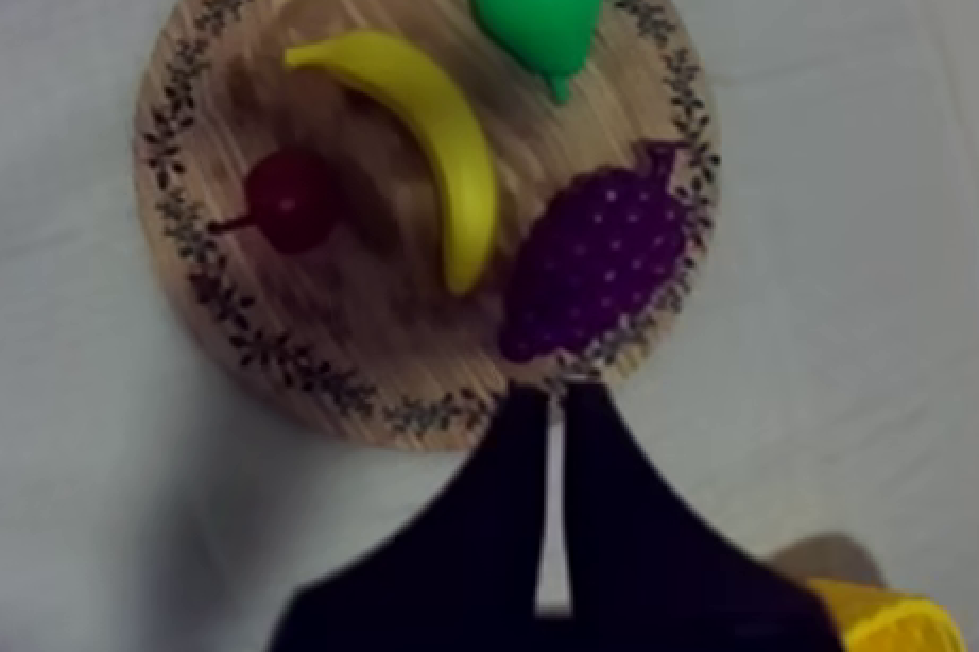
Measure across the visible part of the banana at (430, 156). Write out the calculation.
Actual span ~ 12.5 cm
Edges: (341, 34), (492, 242)
Span in pixels = sqrt((492 - 341)**2 + (242 - 34)**2) = 257 px
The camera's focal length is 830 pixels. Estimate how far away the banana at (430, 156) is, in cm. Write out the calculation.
Depth = focal length * actual span / span in pixels = 830 * 12.5 / 257 = 40.4 cm
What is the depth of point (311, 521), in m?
0.383
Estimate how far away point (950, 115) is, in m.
0.531
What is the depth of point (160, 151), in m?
0.357
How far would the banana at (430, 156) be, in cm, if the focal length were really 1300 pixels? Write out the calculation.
Depth = focal length * actual span / span in pixels = 1300 * 12.5 / 257 = 63.2 cm
